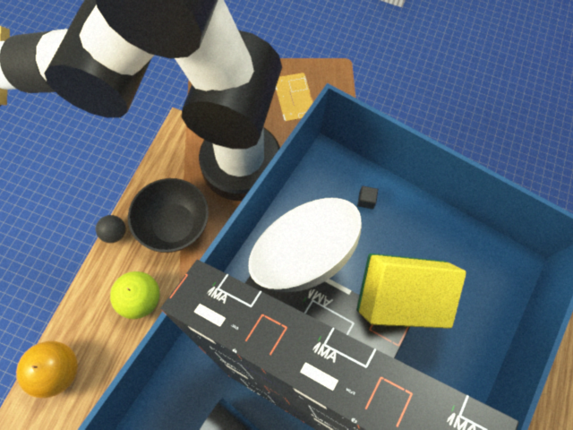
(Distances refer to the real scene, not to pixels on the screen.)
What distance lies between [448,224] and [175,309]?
17.97 inches

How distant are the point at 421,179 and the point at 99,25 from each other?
47.2cm

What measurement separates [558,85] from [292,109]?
1.41 m

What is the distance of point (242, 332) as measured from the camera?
15.34 inches

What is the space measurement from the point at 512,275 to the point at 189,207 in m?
0.48

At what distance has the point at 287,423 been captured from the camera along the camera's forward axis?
606 mm

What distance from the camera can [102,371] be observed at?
2.053 feet

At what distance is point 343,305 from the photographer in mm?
566

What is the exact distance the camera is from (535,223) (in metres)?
0.65

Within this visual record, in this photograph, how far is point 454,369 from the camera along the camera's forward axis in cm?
63.7

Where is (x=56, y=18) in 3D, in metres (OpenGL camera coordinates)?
(-0.839, 0.717, -1.762)

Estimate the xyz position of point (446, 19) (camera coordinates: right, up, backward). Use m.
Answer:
(0.615, 0.752, -1.834)

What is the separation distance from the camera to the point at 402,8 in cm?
184.5

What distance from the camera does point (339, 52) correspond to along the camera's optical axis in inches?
69.12

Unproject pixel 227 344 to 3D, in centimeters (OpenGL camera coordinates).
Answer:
(-4.7, -10.4, -38.6)

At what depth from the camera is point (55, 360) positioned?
57.5 centimetres

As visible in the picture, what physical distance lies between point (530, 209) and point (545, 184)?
43.60 inches
